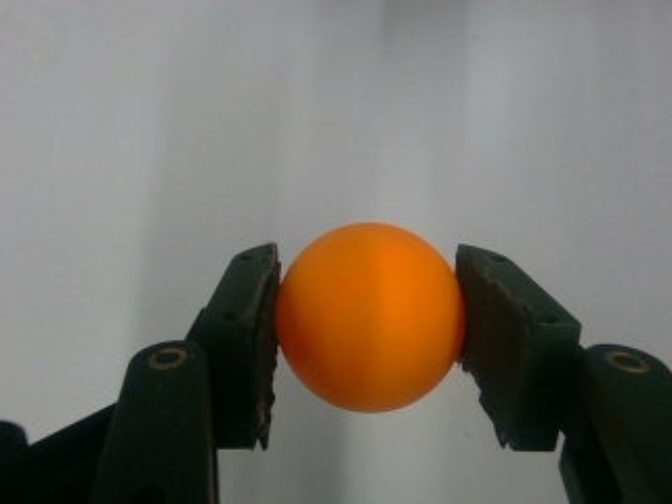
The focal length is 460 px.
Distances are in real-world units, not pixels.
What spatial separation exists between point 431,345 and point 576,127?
0.602 feet

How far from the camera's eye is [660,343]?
19.0 centimetres

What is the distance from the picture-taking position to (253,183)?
0.228 metres

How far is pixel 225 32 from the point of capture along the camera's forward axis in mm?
248

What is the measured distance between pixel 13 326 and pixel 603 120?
0.306m

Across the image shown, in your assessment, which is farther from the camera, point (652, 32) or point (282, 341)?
point (652, 32)

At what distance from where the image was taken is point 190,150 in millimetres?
236

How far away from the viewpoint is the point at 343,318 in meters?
0.073

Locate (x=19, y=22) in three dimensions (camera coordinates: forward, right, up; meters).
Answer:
(0.268, -0.190, 0.138)

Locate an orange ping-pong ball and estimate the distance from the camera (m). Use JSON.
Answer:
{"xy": [368, 316], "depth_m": 0.072}

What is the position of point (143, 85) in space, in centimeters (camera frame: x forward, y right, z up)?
(24.8, -10.6, 9.2)

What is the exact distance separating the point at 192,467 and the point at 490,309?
53 mm

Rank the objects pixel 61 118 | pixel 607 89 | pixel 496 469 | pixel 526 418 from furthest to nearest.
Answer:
pixel 61 118
pixel 607 89
pixel 496 469
pixel 526 418

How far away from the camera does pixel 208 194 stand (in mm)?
230

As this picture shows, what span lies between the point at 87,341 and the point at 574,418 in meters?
0.223

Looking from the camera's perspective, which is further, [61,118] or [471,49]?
[61,118]

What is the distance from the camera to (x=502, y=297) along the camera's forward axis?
73 mm

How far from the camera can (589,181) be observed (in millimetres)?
207
